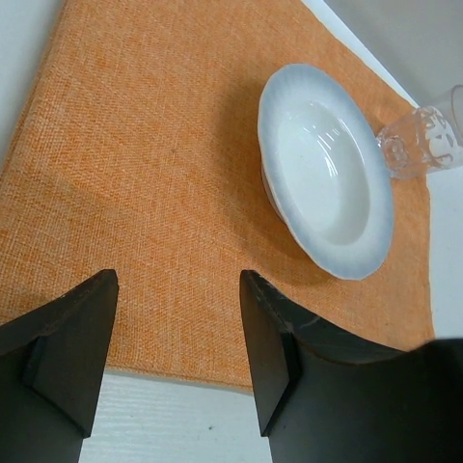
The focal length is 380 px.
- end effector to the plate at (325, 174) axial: 18.2 cm
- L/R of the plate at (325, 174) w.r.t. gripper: Right
